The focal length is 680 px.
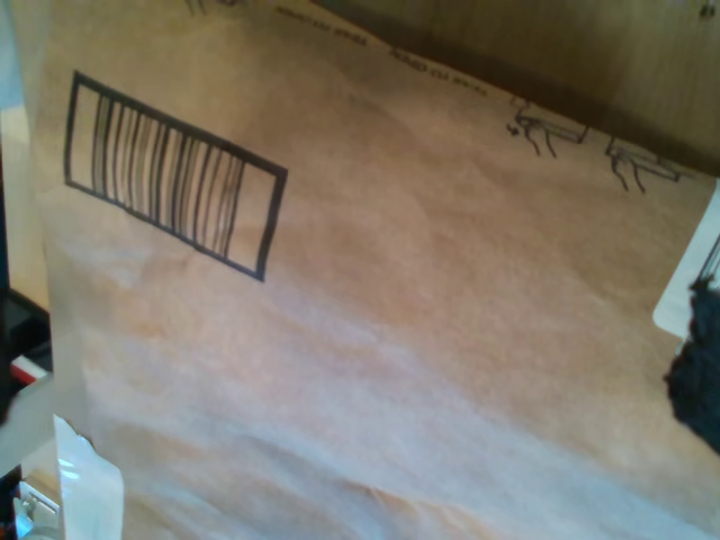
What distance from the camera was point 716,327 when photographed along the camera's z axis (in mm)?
121

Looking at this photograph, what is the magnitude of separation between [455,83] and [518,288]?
5.3 centimetres

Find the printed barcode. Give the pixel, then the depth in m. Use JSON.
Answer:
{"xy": [169, 176], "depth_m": 0.202}

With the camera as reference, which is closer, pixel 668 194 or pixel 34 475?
pixel 668 194

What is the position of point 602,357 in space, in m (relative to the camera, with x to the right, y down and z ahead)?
(0.059, 0.020, 0.166)

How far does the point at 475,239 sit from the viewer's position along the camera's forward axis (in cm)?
17.0

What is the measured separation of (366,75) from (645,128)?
11.0 centimetres

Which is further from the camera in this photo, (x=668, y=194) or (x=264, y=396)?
(x=264, y=396)

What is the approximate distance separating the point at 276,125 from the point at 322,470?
138 mm

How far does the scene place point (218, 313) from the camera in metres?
0.23

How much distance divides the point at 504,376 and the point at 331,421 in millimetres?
73

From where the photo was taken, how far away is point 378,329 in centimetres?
19.3

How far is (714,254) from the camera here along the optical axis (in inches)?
5.96

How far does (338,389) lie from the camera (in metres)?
0.22

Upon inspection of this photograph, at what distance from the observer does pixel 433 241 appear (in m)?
0.17

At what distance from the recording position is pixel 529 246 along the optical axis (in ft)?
0.54

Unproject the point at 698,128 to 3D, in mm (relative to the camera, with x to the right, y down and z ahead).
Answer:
(110, -47, 223)

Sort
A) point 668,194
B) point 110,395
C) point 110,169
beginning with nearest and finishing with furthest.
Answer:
point 668,194 < point 110,169 < point 110,395
